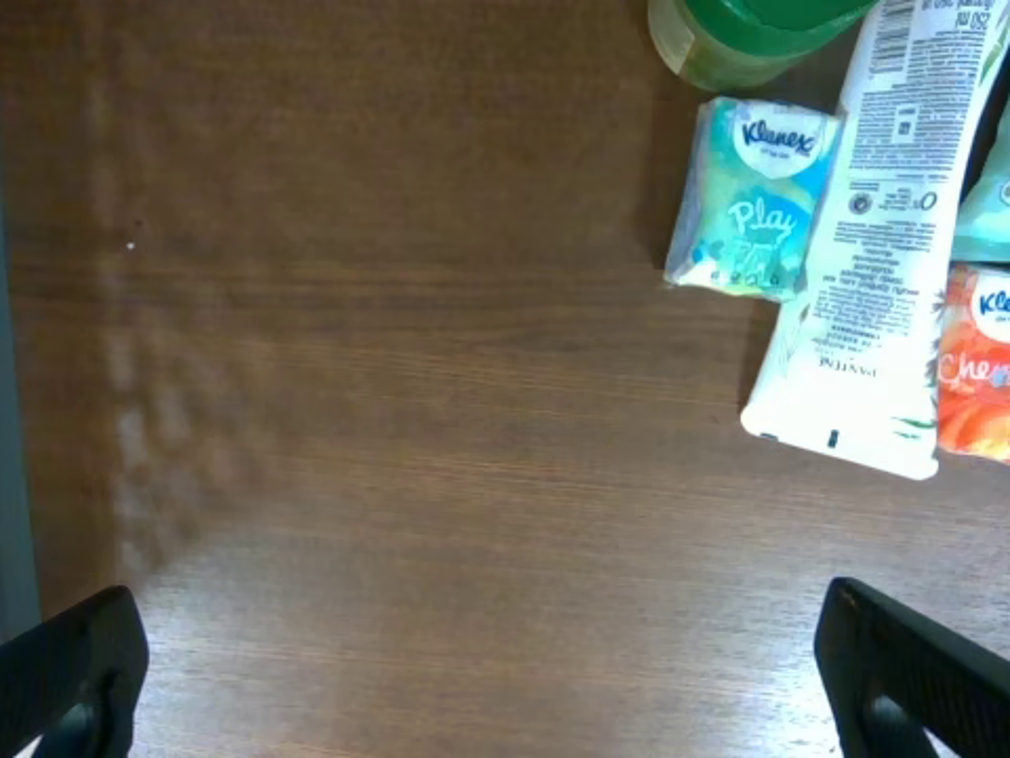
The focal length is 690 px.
**What is the longest dimension of the green packet at (762,154) (cm)?**
I make the green packet at (762,154) about 7.3 centimeters.

**I need the width of the green packet at (762,154). (Unit: cm)**
Somewhere near 4.9 centimeters.

**Quick one: depth of the green packet at (762,154) (cm)?**
It's 26.1 centimeters away.

**Give me the depth of the white tube at (842,403). (Unit: cm)**
Close to 27.7 centimeters.

